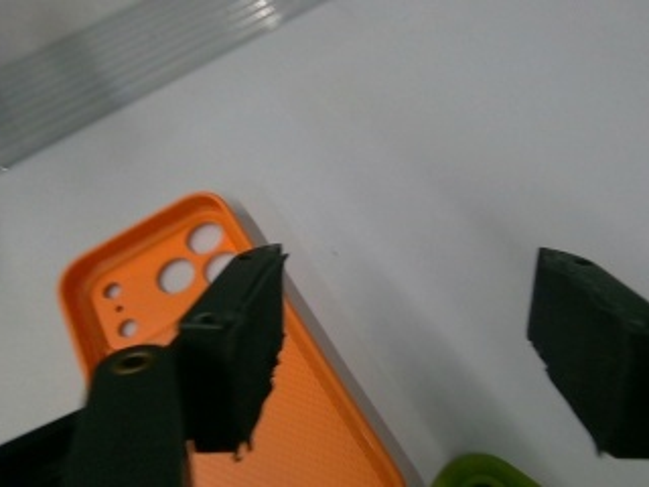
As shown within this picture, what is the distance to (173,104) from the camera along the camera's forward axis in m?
0.26

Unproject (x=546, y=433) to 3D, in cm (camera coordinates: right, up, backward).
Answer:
(7.4, -6.3, -14.0)

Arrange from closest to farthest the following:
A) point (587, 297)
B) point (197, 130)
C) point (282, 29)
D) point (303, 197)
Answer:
1. point (587, 297)
2. point (303, 197)
3. point (197, 130)
4. point (282, 29)

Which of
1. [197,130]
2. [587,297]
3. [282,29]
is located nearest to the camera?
[587,297]

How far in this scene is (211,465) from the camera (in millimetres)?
156

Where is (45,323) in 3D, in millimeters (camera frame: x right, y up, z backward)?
(-120, -35, -202)

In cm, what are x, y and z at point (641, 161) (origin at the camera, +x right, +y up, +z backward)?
(14.3, 3.7, -18.5)

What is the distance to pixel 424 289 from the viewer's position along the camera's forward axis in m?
0.17

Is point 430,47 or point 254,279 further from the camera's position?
point 430,47

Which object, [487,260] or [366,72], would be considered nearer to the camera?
[487,260]

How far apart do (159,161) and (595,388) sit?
0.23m

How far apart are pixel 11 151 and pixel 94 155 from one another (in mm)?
53

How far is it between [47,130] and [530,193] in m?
0.27

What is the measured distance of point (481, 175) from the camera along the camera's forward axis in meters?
0.20

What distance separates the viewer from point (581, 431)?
0.14 metres

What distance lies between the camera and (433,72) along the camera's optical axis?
23.9 centimetres

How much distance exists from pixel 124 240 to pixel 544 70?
0.23 m

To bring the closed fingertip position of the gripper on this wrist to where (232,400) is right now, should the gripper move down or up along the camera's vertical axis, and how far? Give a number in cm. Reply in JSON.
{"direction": "down", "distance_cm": 1.7}

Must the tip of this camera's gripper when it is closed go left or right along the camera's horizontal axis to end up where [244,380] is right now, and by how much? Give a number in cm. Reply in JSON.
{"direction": "left", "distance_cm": 3.2}

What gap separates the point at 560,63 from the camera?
0.22 metres

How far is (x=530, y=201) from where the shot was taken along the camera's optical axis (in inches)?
7.30

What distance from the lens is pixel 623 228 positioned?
0.560 feet

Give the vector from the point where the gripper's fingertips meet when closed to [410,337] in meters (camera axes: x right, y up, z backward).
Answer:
(0.014, -0.029, -0.055)

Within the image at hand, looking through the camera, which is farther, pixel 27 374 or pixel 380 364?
pixel 27 374

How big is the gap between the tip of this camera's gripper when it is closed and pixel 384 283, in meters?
0.07

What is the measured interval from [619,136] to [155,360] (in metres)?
0.22

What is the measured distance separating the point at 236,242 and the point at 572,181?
153 millimetres
